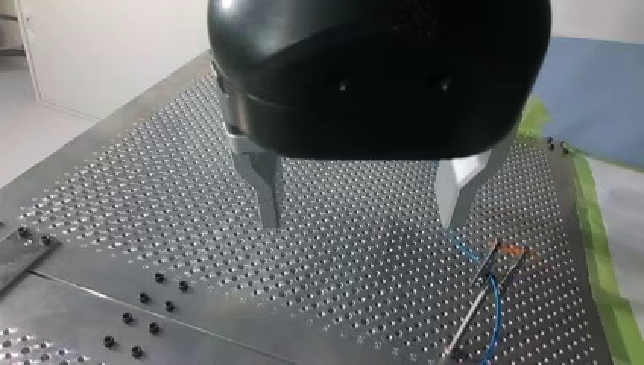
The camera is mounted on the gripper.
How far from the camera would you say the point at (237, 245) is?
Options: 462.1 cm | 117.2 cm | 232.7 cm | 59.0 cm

59.0 cm

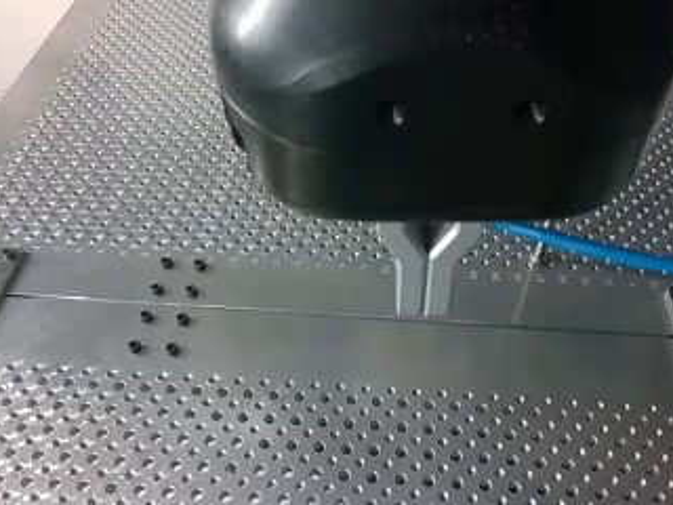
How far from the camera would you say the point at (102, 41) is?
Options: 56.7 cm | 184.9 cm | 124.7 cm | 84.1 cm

84.1 cm

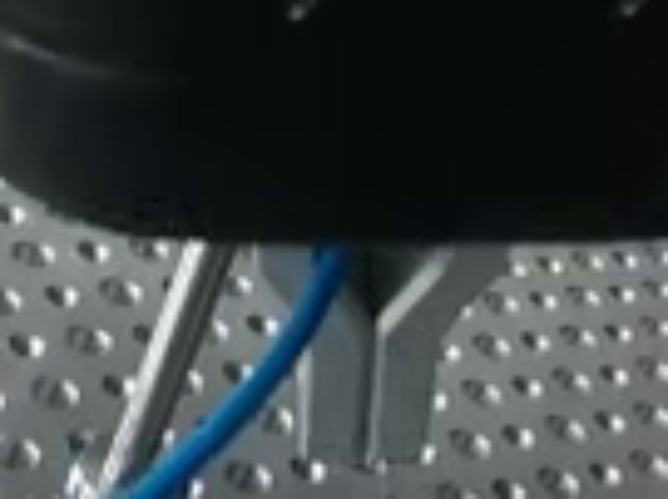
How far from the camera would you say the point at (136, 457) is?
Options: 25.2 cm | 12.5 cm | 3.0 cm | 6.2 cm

25.2 cm

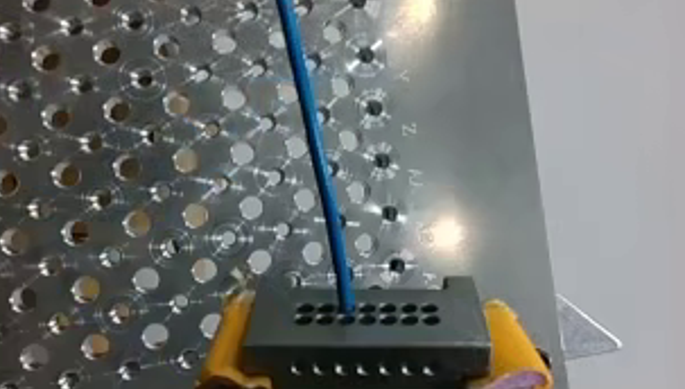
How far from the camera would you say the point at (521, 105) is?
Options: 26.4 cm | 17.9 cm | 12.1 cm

26.4 cm

